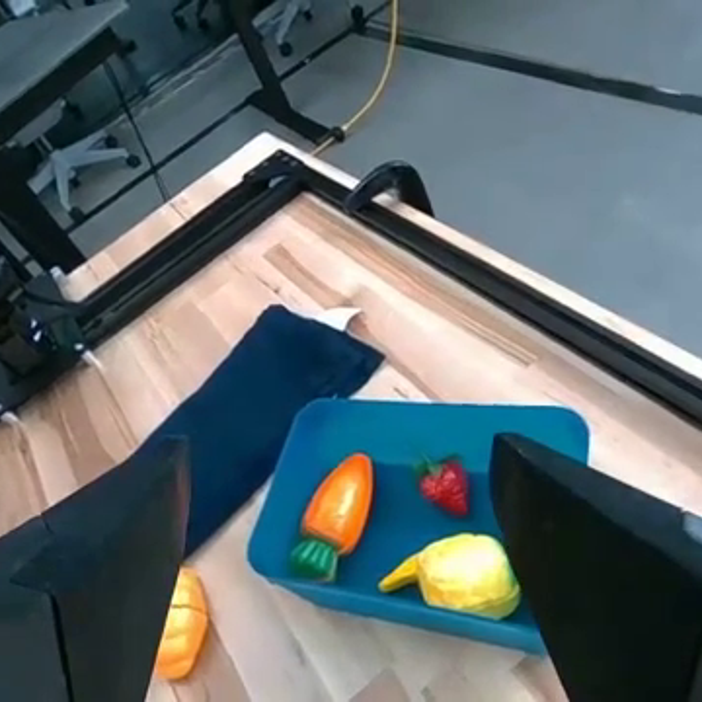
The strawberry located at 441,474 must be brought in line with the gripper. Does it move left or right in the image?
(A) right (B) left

B

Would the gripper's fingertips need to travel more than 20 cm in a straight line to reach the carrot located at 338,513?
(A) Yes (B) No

A

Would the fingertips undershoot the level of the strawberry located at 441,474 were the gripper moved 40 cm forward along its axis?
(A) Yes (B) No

B

